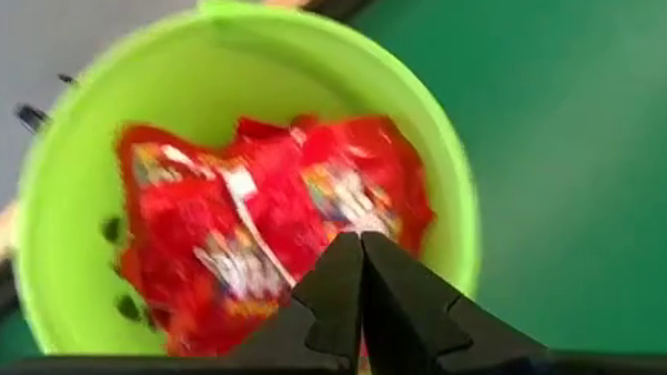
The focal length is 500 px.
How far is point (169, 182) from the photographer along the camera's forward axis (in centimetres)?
17.5

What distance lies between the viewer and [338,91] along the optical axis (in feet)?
0.653

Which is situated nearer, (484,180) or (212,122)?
(212,122)

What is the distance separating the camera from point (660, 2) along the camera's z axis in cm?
31.5

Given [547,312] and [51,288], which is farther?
[547,312]

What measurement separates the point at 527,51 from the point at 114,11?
3.887 ft

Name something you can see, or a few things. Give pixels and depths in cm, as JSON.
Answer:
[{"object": "red packets", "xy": [262, 219], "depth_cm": 16.6}, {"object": "lime green bucket", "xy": [71, 199], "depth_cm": 17.3}]

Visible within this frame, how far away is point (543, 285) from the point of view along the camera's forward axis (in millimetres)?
276

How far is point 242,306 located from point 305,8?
0.185 meters

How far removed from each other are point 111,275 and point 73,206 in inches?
1.36

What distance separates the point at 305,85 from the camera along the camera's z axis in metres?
0.202

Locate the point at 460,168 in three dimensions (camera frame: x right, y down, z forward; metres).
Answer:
(0.041, -0.006, 0.165)

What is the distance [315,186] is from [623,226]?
0.208 metres

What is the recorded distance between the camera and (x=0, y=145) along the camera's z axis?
114.3 cm

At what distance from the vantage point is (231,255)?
0.168 meters

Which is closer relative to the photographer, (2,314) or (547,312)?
(2,314)

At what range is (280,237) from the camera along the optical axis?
0.542 ft

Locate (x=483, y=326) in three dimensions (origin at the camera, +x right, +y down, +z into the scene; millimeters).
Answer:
(20, 18, 66)
